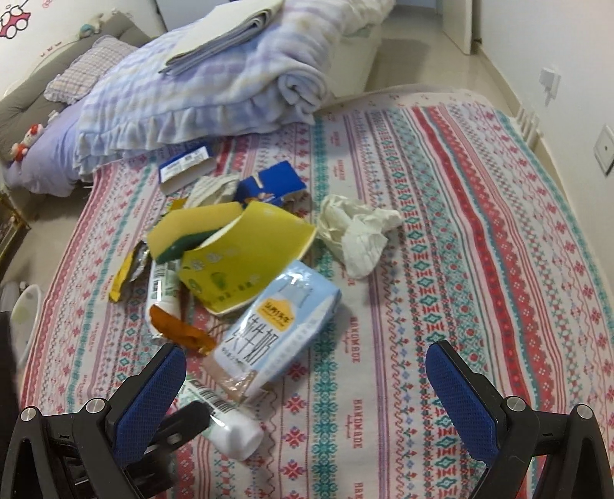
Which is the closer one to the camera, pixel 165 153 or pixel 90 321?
pixel 90 321

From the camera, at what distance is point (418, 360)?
18.7 centimetres

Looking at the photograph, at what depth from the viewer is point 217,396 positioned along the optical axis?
0.606 feet

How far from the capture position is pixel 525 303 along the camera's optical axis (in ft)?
0.600

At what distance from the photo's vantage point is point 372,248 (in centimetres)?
21.4

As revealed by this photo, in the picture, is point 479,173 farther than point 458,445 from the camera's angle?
Yes

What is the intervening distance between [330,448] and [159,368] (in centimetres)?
15.6

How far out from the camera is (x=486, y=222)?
240 mm

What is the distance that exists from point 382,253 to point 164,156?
413 mm

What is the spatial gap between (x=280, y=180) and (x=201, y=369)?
0.735 ft

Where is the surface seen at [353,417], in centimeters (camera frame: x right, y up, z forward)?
(3.8, -12.8, 17.4)

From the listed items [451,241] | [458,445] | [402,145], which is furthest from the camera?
[402,145]

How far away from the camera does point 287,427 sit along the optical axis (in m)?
0.178

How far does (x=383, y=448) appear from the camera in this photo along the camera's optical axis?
0.153 metres

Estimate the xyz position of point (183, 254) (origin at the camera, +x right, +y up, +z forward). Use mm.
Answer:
(-115, 1, 228)

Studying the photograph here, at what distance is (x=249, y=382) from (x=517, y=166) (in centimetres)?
43.9

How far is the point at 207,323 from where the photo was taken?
24.4 centimetres

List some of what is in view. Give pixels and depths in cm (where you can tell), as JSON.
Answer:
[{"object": "pale basin", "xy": [23, 311]}, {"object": "blue packet", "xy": [268, 184], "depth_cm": 29.7}, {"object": "milk carton", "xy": [276, 326], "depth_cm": 19.8}, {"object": "blue-white box", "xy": [188, 164], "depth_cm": 34.5}, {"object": "folded blanket", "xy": [215, 77], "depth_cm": 29.6}, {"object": "white bottle", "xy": [234, 433], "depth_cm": 15.6}]
